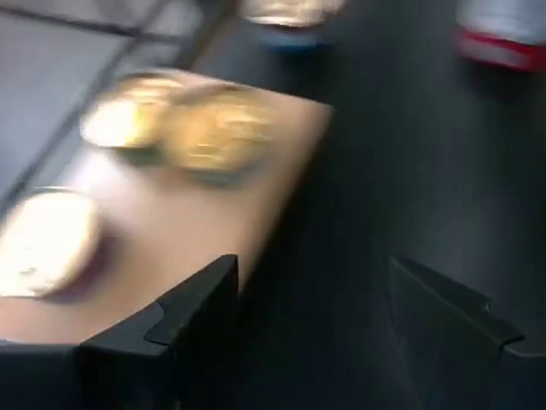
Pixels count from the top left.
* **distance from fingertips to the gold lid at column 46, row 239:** 24.5 cm
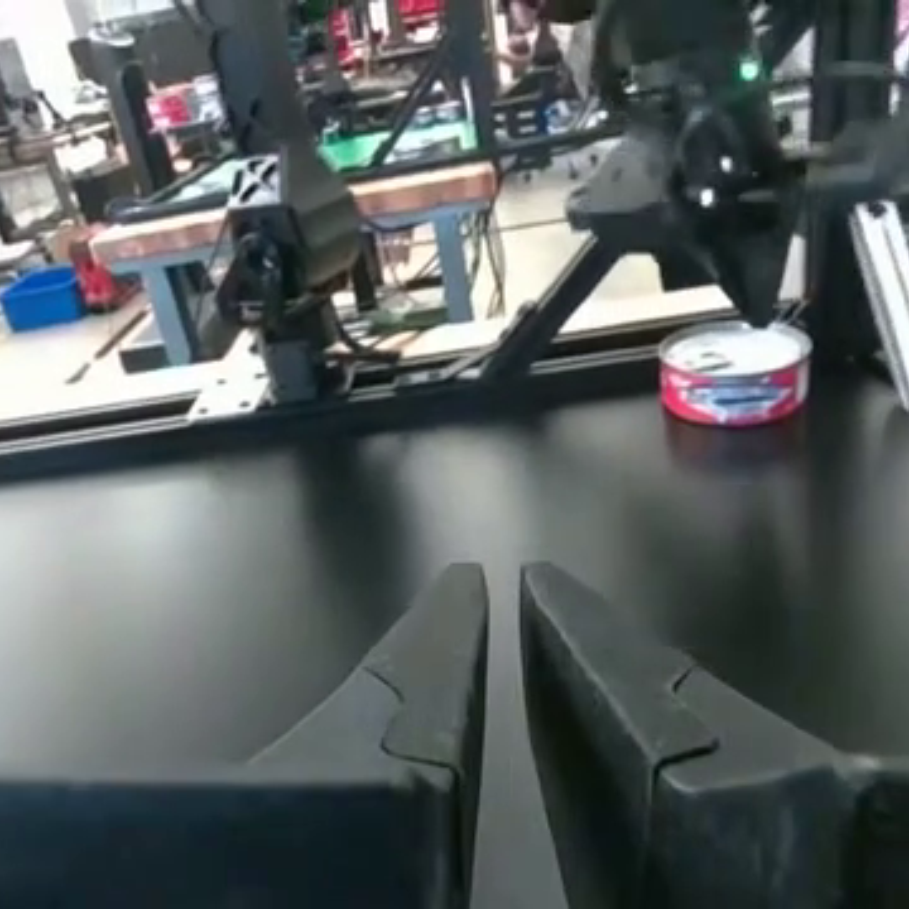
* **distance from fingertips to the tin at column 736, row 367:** 39.4 cm
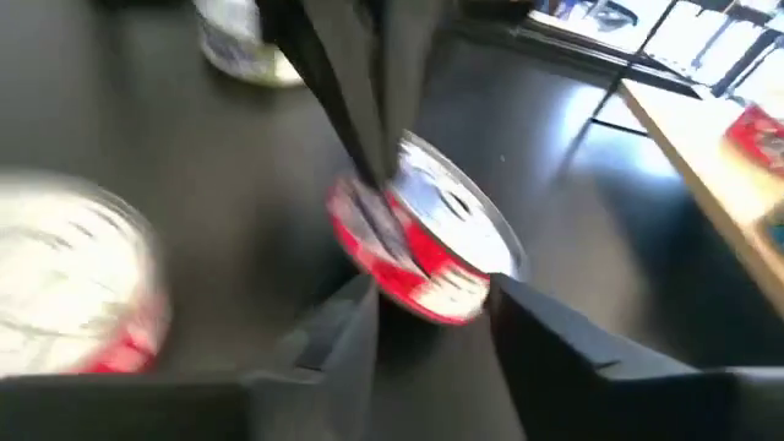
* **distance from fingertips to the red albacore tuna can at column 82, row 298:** 11.1 cm
